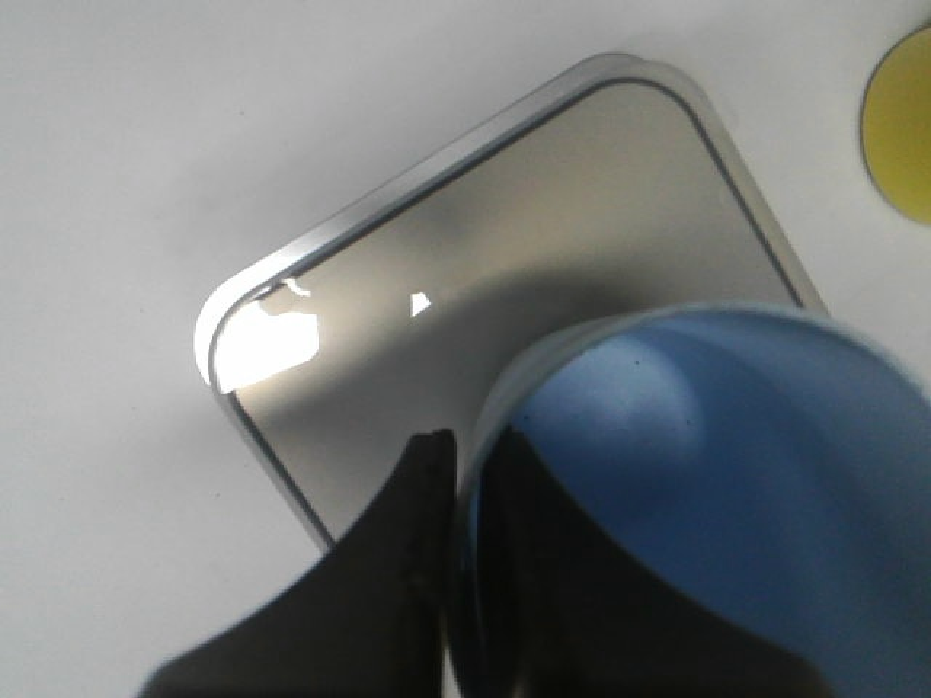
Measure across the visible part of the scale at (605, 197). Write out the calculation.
True size ~ 13.8 cm
Opposite edges: (249, 441), (742, 163)
Size in the image = sqrt((742 - 249)**2 + (441 - 163)**2) = 566 px
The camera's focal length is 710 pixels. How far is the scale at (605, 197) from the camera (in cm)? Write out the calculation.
Depth = focal length * true size / size in the image = 710 * 13.8 / 566 = 17.3 cm
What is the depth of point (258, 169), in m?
0.20
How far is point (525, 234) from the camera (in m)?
0.17
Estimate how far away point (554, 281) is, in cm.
17.2
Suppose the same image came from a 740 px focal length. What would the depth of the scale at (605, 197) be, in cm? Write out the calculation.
Depth = focal length * true size / size in the image = 740 * 13.8 / 566 = 18.0 cm
